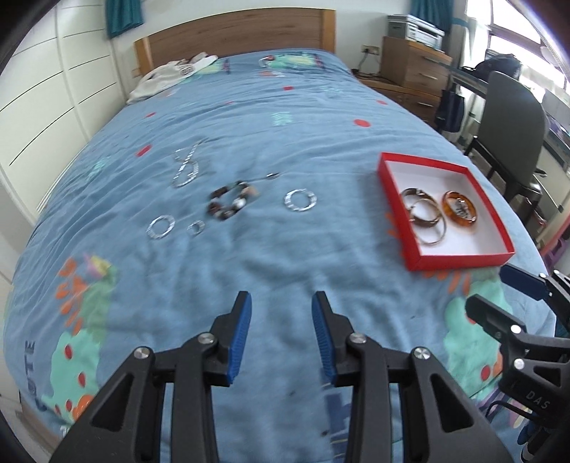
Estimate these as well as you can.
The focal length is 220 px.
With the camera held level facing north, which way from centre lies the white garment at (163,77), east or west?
west
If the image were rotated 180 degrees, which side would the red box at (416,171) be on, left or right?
left
